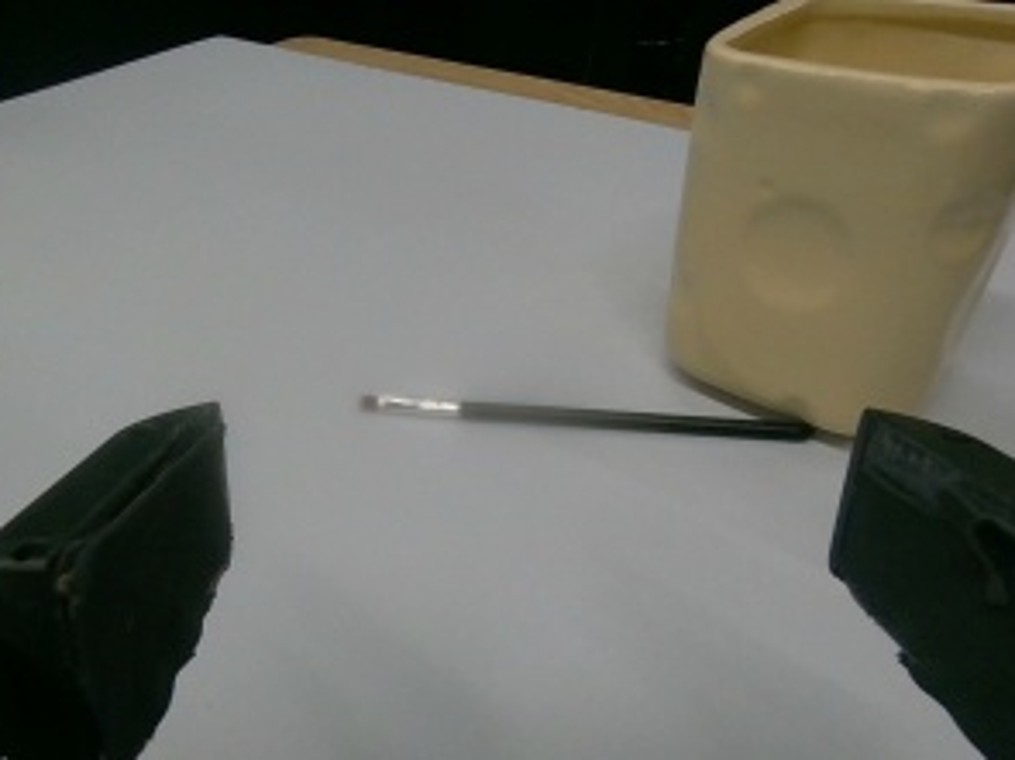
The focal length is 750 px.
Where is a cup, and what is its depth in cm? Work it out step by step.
Pixel: (865, 190)
Edge pixels: (695, 127), (1004, 243)
Apparent span = √((1004 - 695)² + (243 - 127)²) = 330 px
Physical span ≈ 8.5 cm
Distance from the camera = focal length · physical span / apparent span = 750 · 8.5 / 330 = 19.3 cm
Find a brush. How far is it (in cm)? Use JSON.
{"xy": [590, 414], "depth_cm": 25.5}
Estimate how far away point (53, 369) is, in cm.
29.9
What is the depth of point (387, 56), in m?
0.68
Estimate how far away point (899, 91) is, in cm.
17.2
